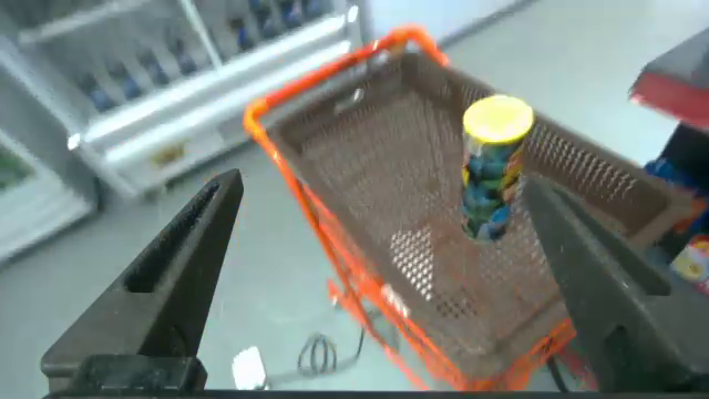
distance camera the spot at (562, 136)
Use cm. Answer: 52.3
Give the depth of the spot at (688, 203) relative to the camera. Use cm. Answer: 43.0
What's the spatial distance between the spot at (688, 203) and the spot at (562, 136) in cm? Answer: 16.7
